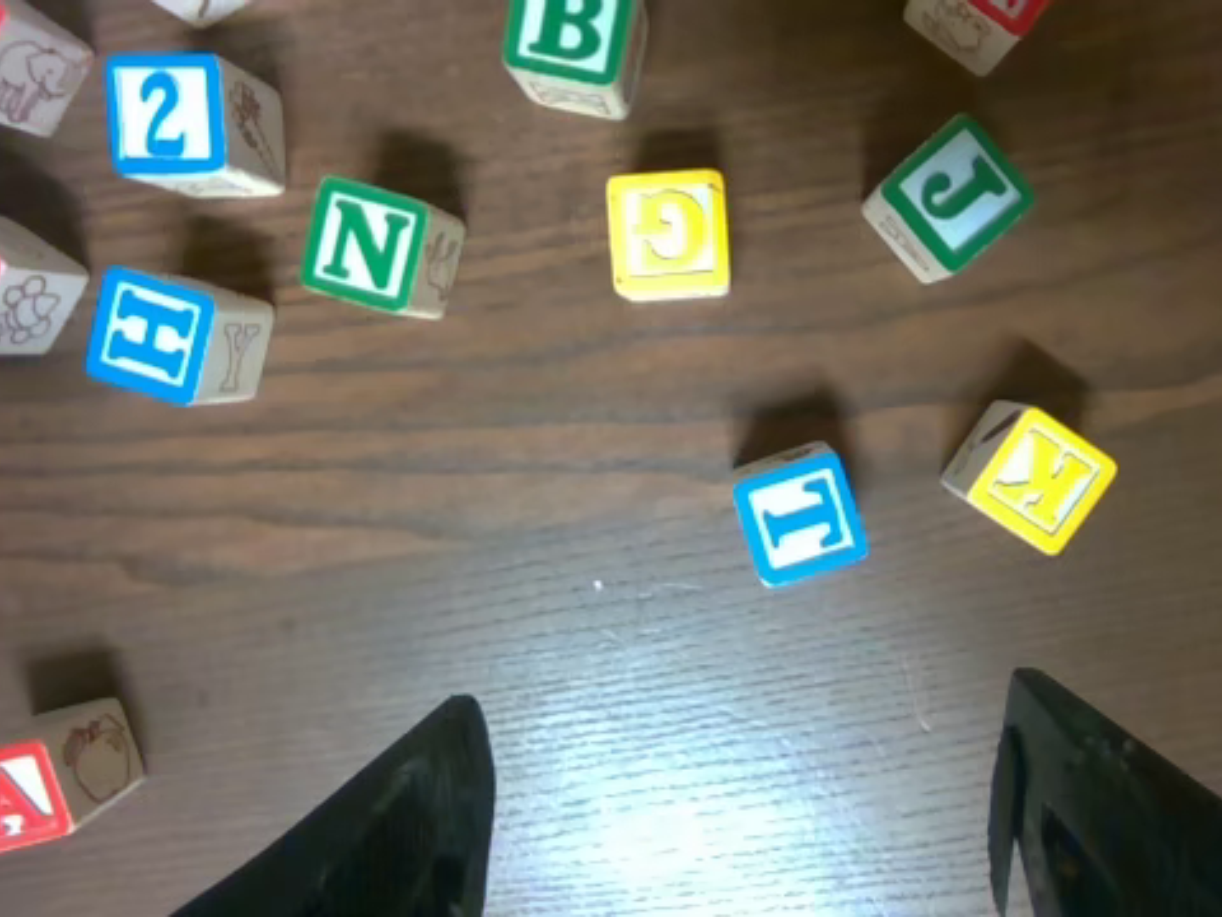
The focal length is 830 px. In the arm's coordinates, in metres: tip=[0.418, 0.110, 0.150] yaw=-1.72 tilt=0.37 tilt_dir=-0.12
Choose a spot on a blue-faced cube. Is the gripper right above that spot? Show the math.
Blue-faced cube: at (793, 495)
Where the gripper would land: (732, 539)
Gap right in the image ≈ 0.017 m
Gap up in the image ≈ 0.017 m
Image right, in the arm's axes = (cos(yaw), sin(yaw)) = (cos(-1.72), sin(-1.72)) = (-0.149, -0.989)
Image up, in the arm's axes = (-sin(yaw), cos(yaw)) = (0.989, -0.149)
Move = gap right × image right + gap up × image up = 0.017 × (-0.149, -0.989) + 0.017 × (0.989, -0.149) = (0.014, -0.019) m
New position = tip + move = (0.418, 0.110) + (0.014, -0.019) = (0.432, 0.091) m
Distance to move = √(0.014² + (-0.019)²) = 0.024 m
Lined up (within 0.02 m)? 0.024 ≥ 0.02, so no
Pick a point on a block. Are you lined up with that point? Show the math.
Block: at (950, 199)
Where the gripper would land: (732, 539)
Gap right in the image ≈ 0.056 m
Gap up in the image ≈ 0.093 m
Image right, in the arm's axes = (cos(yaw), sin(yaw)) = (cos(-1.72), sin(-1.72)) = (-0.149, -0.989)
Image up, in the arm's axes = (-sin(yaw), cos(yaw)) = (0.989, -0.149)
Move = gap right × image right + gap up × image up = 0.056 × (-0.149, -0.989) + 0.093 × (0.989, -0.149) = (0.084, -0.069) m
New position = tip + move = (0.418, 0.110) + (0.084, -0.069) = (0.502, 0.041) m
Distance to move = √(0.084² + (-0.069)²) = 0.109 m
Lined up (within 0.02 m)? 0.109 ≥ 0.02, so no
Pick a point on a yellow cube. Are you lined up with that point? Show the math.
Yellow cube: at (668, 205)
Where the gripper would land: (732, 539)
Gap right in the image ≈ -0.017 m
Gap up in the image ≈ 0.092 m
Image right, in the arm's axes = (cos(yaw), sin(yaw)) = (cos(-1.72), sin(-1.72)) = (-0.149, -0.989)
Image up, in the arm's axes = (-sin(yaw), cos(yaw)) = (0.989, -0.149)
Move = gap right × image right + gap up × image up = -0.017 × (-0.149, -0.989) + 0.092 × (0.989, -0.149) = (0.094, 0.003) m
New position = tip + move = (0.418, 0.110) + (0.094, 0.003) = (0.512, 0.113) m
Distance to move = √(0.094² + 0.003²) = 0.094 m
Lined up (within 0.02 m)? 0.094 ≥ 0.02, so no
